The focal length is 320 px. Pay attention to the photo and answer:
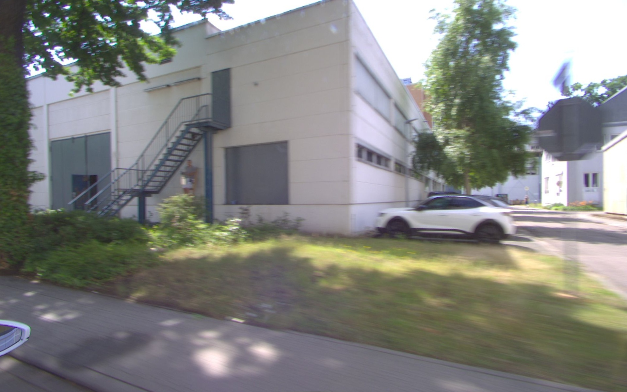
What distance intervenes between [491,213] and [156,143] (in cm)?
1414

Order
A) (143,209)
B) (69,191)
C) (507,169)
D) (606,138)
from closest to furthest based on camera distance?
(606,138), (143,209), (507,169), (69,191)

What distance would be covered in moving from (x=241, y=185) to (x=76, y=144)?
11940 millimetres

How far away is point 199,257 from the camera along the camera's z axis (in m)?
6.95

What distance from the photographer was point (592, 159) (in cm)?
474

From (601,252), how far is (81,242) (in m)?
13.3

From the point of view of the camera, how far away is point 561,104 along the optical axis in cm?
478

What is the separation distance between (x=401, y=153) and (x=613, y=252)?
35.5 ft

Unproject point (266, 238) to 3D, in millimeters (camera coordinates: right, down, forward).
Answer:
(-1366, 1022, 9212)

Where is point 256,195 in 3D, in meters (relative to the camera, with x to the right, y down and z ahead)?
(-2.28, -0.23, 12.63)

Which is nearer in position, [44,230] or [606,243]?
[44,230]

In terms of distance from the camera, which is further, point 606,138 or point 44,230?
point 44,230

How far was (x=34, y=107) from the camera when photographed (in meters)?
6.91

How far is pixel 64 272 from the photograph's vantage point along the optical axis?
18.9ft

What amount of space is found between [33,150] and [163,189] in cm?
779

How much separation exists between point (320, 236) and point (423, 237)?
3.37m

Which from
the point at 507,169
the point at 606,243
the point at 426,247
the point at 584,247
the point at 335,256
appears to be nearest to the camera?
the point at 335,256

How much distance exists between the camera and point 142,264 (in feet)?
19.8

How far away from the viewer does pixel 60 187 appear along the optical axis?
18.7 m

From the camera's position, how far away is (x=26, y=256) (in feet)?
21.5

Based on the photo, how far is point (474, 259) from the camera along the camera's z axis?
6.67m

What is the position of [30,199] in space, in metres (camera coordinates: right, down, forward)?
(-5.98, -0.06, 6.76)
